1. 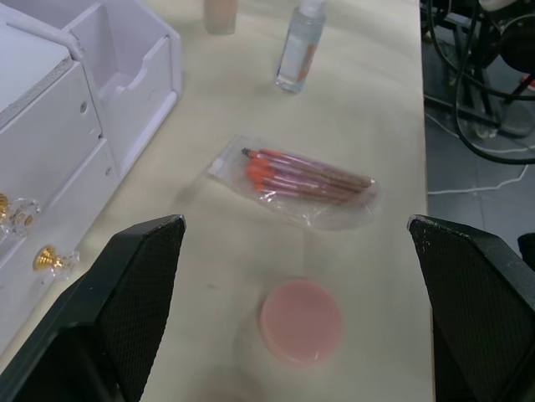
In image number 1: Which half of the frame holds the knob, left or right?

left

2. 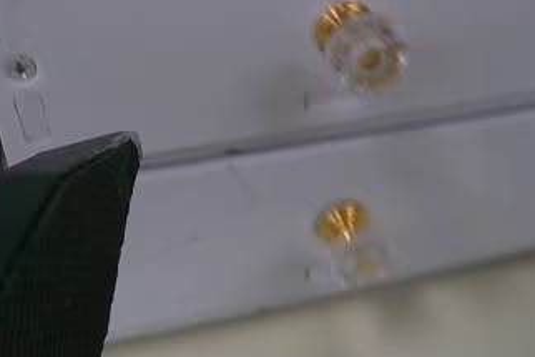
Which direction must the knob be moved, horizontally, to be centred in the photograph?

left

